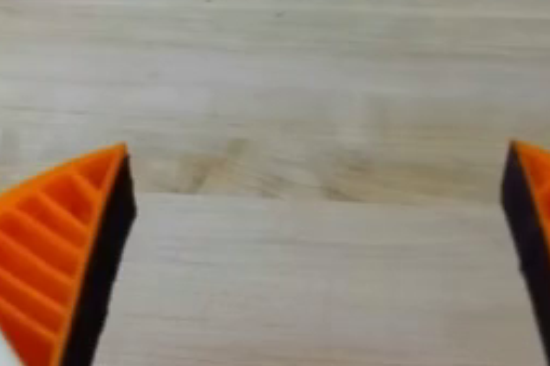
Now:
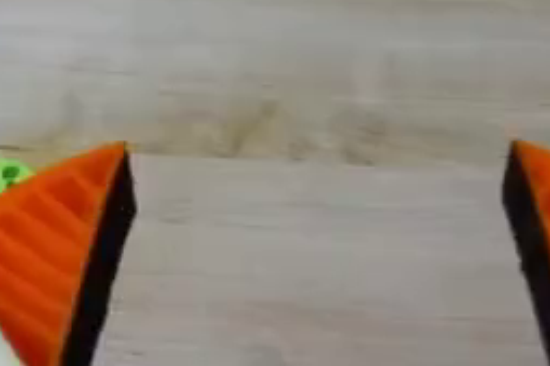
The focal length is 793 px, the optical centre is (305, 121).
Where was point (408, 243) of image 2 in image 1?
[404, 283]
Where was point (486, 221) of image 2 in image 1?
[498, 260]
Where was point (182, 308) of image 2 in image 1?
[117, 356]
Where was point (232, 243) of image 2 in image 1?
[186, 283]
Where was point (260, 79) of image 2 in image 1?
[230, 119]
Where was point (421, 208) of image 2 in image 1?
[418, 246]
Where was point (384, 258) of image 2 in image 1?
[375, 300]
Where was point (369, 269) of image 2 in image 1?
[356, 311]
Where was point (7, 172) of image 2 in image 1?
out of view
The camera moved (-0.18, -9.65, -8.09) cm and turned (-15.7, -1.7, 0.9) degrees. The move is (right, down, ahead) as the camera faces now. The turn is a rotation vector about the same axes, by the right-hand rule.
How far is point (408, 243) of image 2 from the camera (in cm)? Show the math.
Match in image 1: (404, 283)
Lens distortion: small
Corrected for the turn = (404, 283) rotated by (15.7, 1.7, -0.9) degrees = (427, 62)
Parallax in y = 62 - 243 = -181 px
Pixels from centre = 62 - 121 = -59 px
Depth = (focal length * move down - pixels from centre * move ahead) / parallax = (793 * (-9.65) - (-59) * (-8.09)) / (-181) = (-7652.45 - 477.31) / (-181) = -8129.76 / (-181) = 44.9 cm
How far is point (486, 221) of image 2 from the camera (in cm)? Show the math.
Match in image 1: (498, 260)
Lens distortion: small
Corrected for the turn = (498, 260) rotated by (15.7, 1.7, -0.9) degrees = (522, 38)
Parallax in y = 38 - 221 = -183 px
Pixels from centre = 38 - 121 = -83 px
Depth = (focal length * move down - pixels from centre * move ahead) / parallax = (793 * (-9.65) - (-83) * (-8.09)) / (-183) = (-7652.45 - 671.47) / (-183) = -8323.92 / (-183) = 45.5 cm
